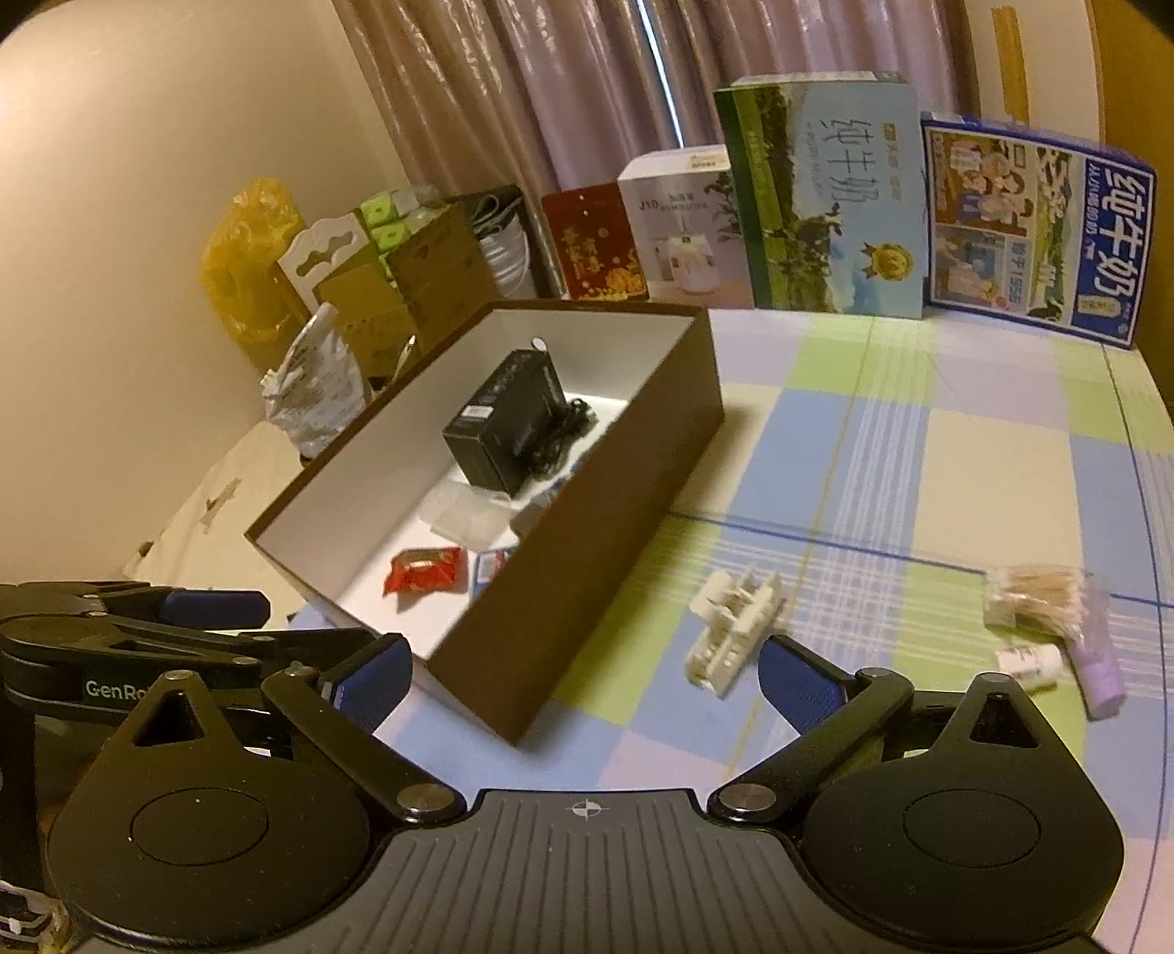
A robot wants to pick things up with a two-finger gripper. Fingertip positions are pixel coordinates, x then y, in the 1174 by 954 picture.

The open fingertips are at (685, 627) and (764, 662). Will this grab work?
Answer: Yes

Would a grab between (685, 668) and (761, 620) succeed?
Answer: No

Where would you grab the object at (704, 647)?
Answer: [[685, 620], [772, 659]]

